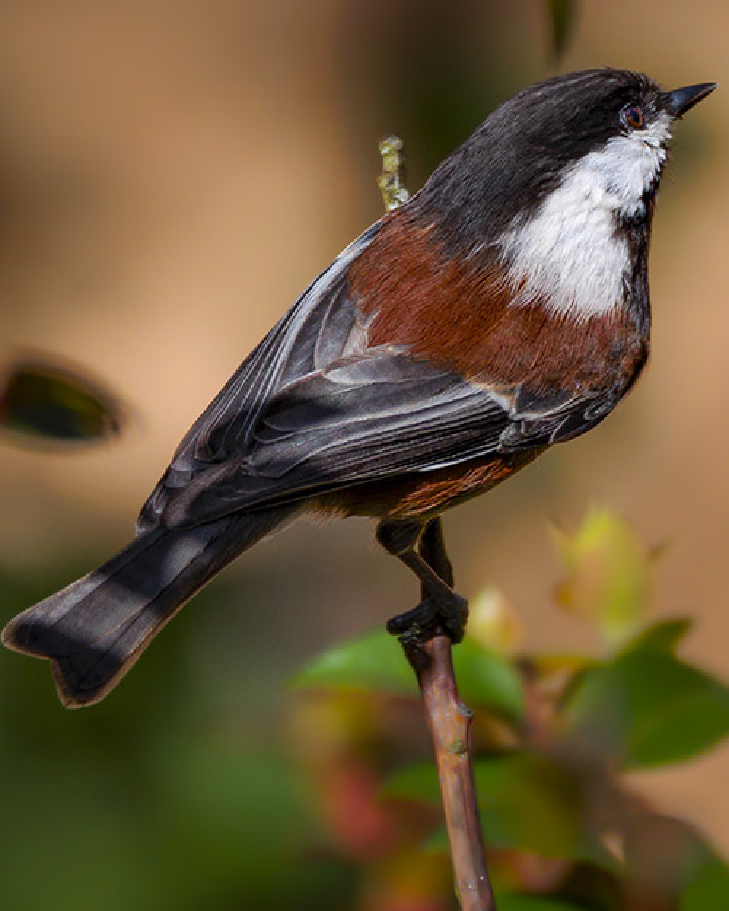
<question>Depth to the out-of-focus leaf located at [400, 679], please.
A) 610 mm
B) 284 mm
C) 1308 mm</question>
<answer>B) 284 mm</answer>
